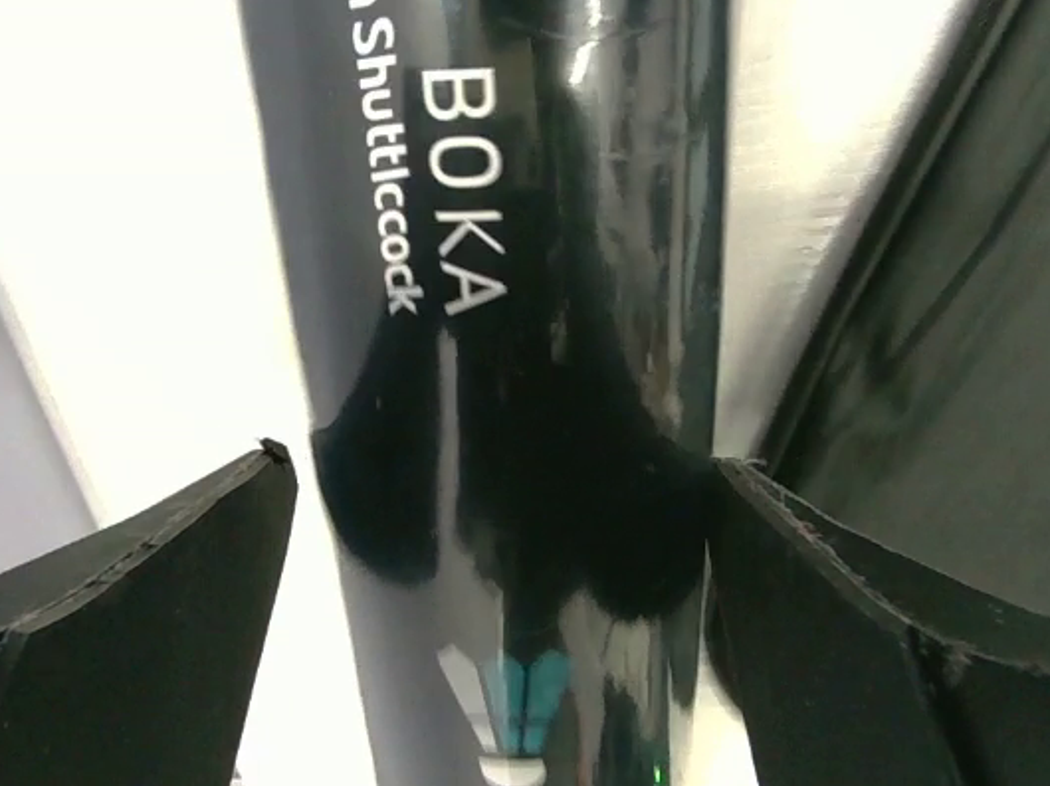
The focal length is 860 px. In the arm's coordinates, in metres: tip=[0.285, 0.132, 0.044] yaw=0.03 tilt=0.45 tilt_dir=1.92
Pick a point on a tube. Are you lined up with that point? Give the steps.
Tube: at (482, 26)
Spot straight below the gripper: (493, 472)
Offset right in the picture ≈ 0.004 m
Offset up in the picture ≈ 0.074 m
Picture right, in the arm's axes = (cos(yaw), sin(yaw)) = (cos(0.03), sin(0.03)) = (1.000, 0.030)
Picture up, in the arm's axes = (-sin(yaw), cos(yaw)) = (-0.030, 1.000)
Move = offset right × picture right + offset up × picture up = 0.004 × (1.000, 0.030) + 0.074 × (-0.030, 1.000) = (0.002, 0.074) m
Goal = tip + move = (0.285, 0.132) + (0.002, 0.074) = (0.287, 0.206) m
Distance to move = √(0.002² + 0.074²) = 0.074 m
Lined up (within 0.02 m)? 0.074 ≥ 0.02, so no
